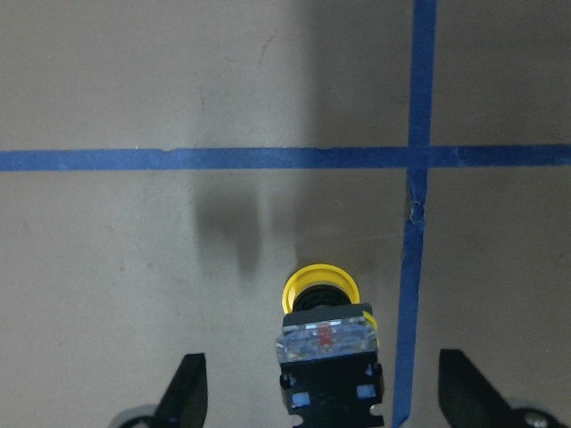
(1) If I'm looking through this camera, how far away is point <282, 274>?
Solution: 212 millimeters
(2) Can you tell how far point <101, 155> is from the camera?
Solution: 197 millimeters
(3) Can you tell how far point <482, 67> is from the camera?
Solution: 185 millimeters
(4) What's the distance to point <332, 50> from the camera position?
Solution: 184 millimeters
